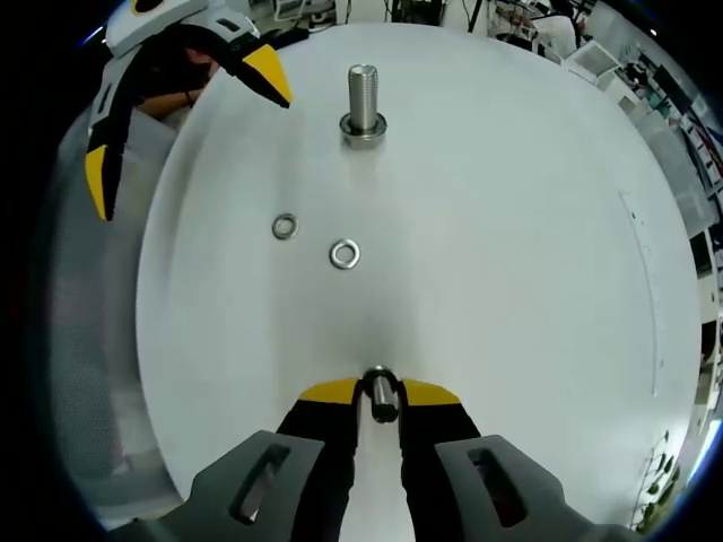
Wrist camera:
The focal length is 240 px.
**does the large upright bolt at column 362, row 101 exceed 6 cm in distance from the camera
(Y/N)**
Y

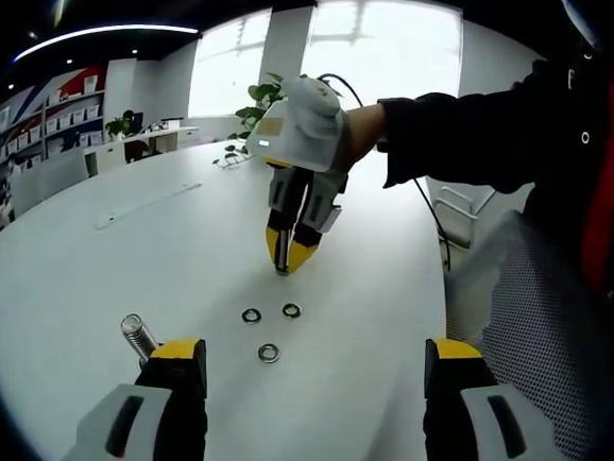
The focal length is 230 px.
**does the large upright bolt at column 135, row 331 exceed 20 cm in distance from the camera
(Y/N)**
N

